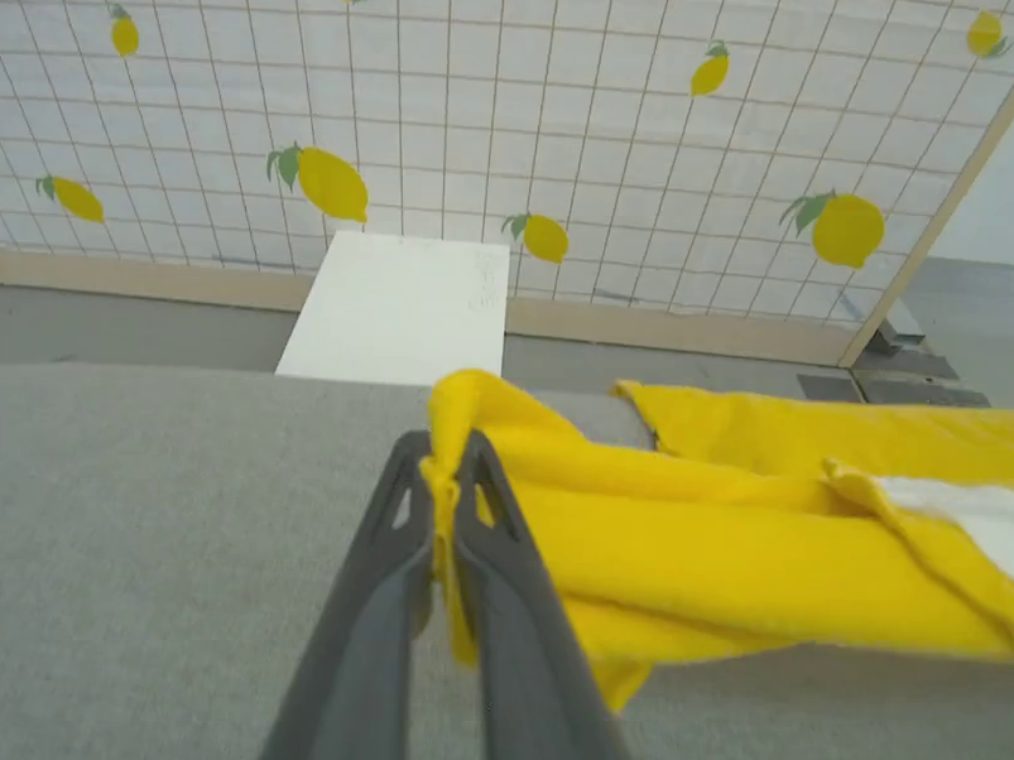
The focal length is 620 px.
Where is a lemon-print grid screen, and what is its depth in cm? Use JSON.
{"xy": [436, 126], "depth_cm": 65.4}
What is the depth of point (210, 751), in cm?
17.5
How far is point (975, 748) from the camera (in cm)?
17.5
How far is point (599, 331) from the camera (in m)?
0.82
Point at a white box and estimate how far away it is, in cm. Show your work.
Pixel: (395, 308)
Endpoints: (305, 302), (505, 318)
Size in pixels = sqrt((505 - 305)^2 + (318 - 302)^2) = 201 px
Actual size ≈ 21.8 cm
Distance from the camera = focal length * actual size / size in pixels = 620 * 21.8 / 201 = 67.2 cm
